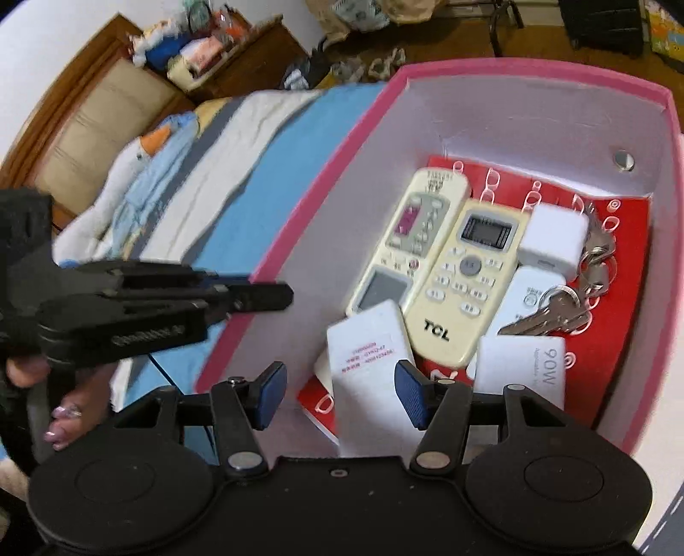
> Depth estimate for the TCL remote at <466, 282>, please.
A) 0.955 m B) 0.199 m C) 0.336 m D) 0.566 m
B
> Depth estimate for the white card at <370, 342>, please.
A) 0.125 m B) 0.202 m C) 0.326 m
B
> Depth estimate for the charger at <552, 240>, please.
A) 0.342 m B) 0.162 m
B
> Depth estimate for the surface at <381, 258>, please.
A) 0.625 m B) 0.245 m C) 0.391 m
B
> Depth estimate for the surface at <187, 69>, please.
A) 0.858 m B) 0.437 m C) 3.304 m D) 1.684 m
A
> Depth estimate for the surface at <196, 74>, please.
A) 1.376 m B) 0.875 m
B
